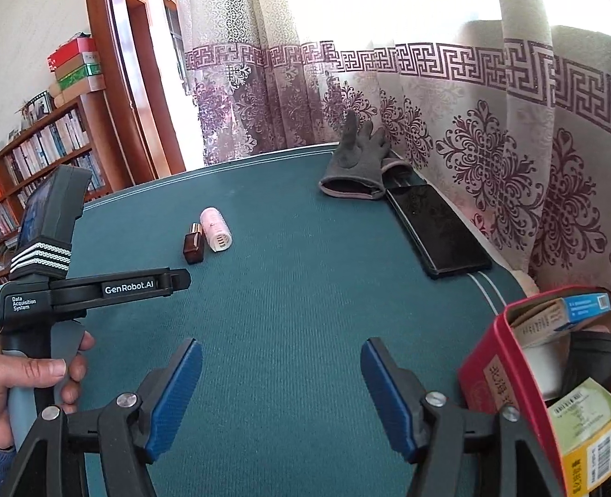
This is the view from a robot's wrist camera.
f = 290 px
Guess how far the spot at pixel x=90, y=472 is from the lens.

Approx. 11.4 cm.

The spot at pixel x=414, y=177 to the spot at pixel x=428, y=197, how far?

Approx. 7.6 cm.

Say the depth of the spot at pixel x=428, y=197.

Approx. 34.4 cm.

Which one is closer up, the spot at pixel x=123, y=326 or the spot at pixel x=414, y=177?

The spot at pixel x=123, y=326.

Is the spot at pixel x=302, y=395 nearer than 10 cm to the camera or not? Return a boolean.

False

